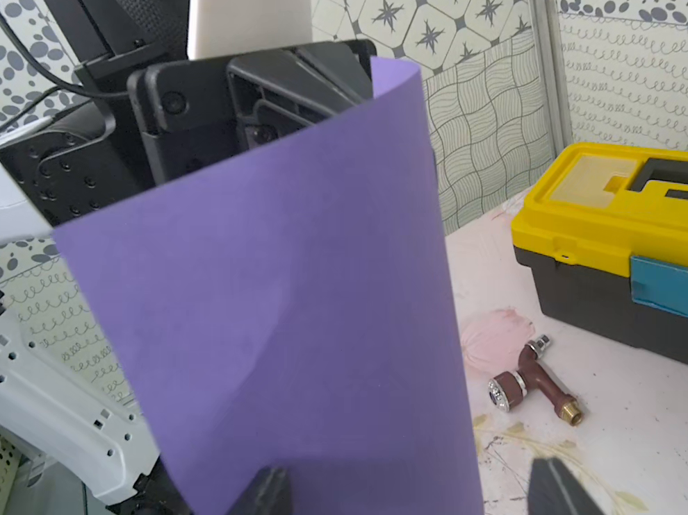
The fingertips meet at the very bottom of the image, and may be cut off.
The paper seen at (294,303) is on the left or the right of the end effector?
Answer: left
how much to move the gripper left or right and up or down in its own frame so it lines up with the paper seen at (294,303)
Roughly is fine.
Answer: left by 2cm, up by 4cm
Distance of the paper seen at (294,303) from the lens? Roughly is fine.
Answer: 9cm
